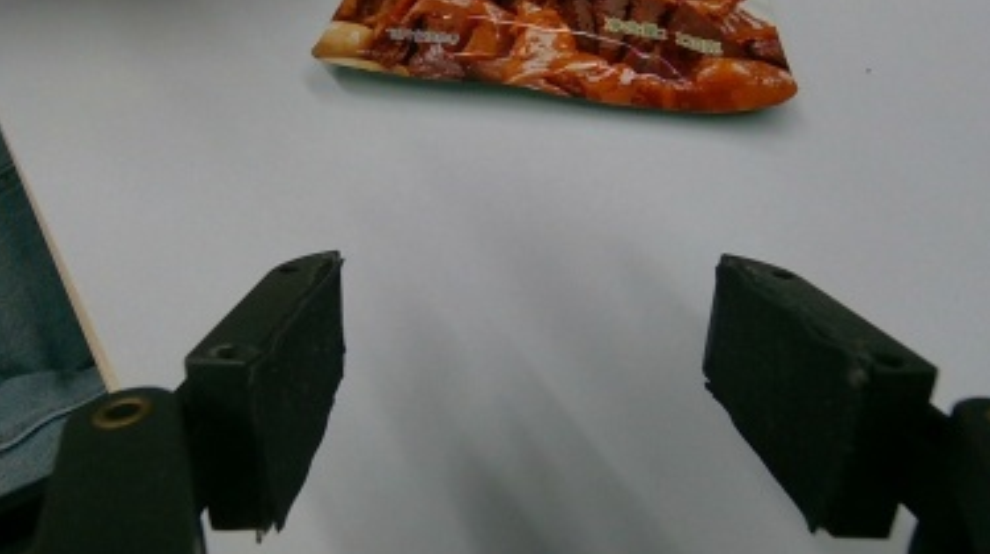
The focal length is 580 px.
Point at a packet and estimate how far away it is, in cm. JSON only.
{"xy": [603, 14], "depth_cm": 20.7}
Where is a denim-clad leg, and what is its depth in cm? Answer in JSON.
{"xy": [1, 360], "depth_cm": 31.9}
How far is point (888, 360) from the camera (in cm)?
6.8
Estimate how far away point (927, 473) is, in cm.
6.5
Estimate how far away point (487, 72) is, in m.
0.20
